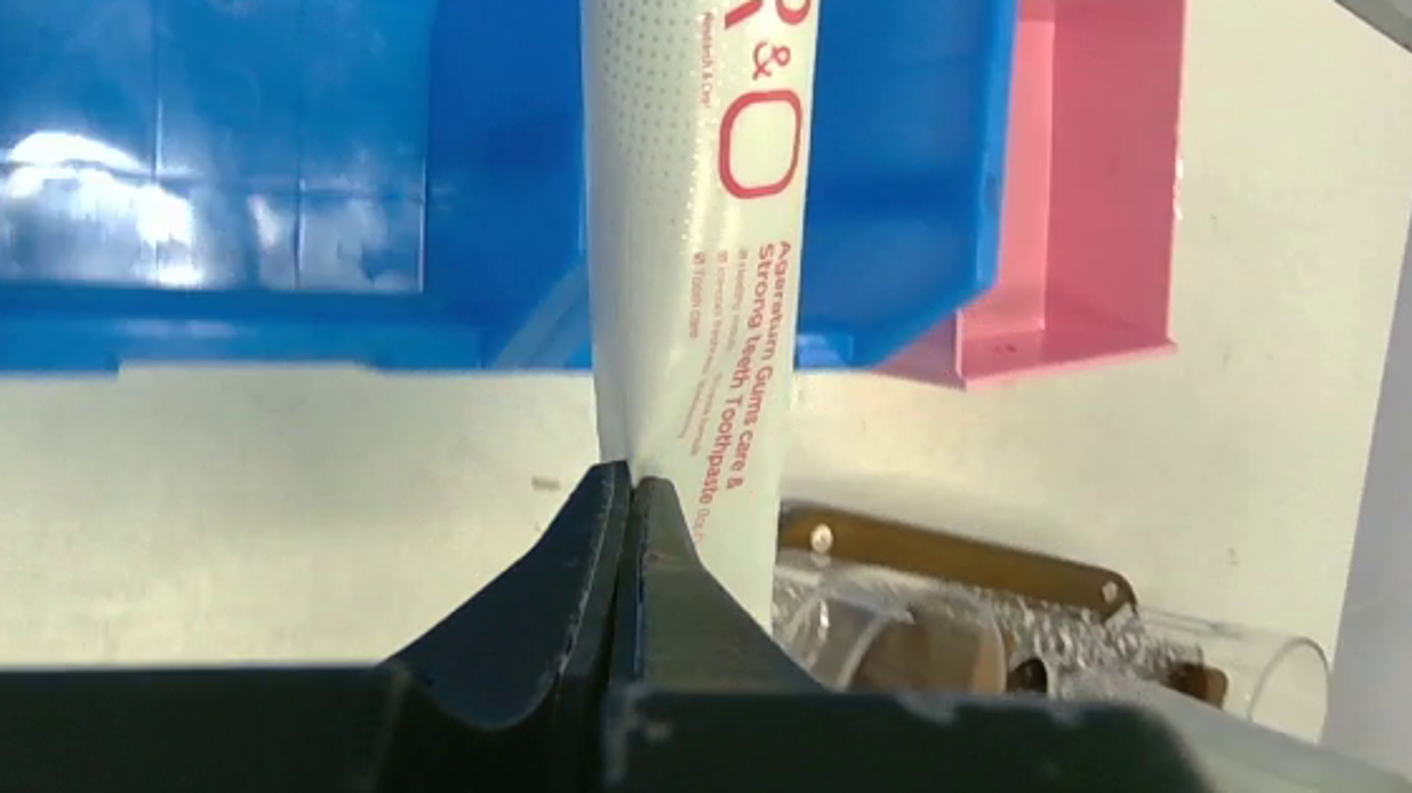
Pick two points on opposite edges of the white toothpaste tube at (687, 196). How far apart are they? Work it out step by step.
Physical span ≈ 2.8 cm
Endpoints: (590, 196), (804, 196)
Apparent span = 804 - 590 = 214 px
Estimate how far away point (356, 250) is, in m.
0.328
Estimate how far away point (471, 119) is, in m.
0.304
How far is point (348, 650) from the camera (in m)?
0.346
